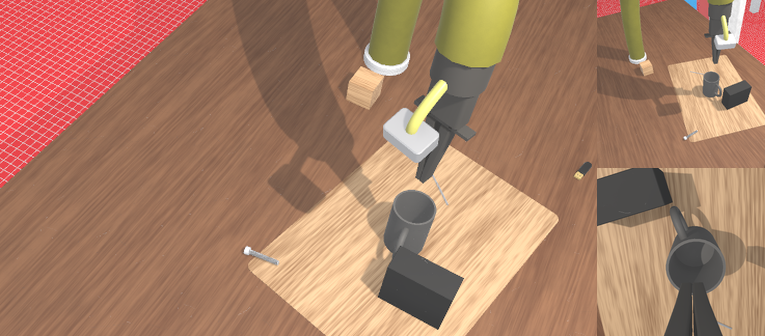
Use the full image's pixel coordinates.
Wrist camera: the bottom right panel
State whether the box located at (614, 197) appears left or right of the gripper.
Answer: Left.
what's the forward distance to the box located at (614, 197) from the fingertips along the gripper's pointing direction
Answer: 9 cm.
